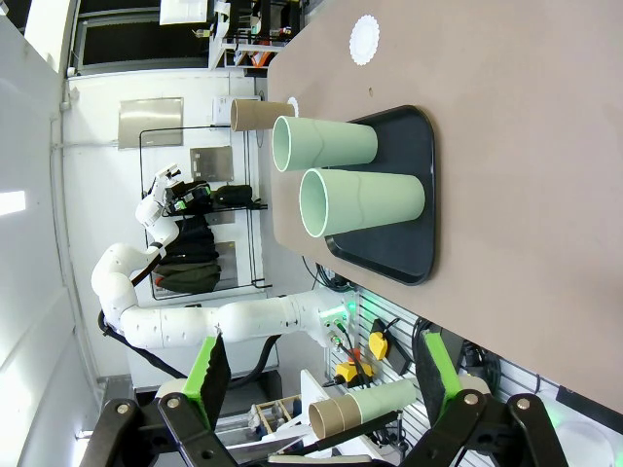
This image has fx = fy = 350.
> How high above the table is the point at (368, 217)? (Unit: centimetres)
approx. 9.9 cm
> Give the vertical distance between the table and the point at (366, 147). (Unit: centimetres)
approx. 2.5 cm
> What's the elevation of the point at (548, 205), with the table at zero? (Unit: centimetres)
approx. 0.0 cm
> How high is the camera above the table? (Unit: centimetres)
approx. 33.4 cm
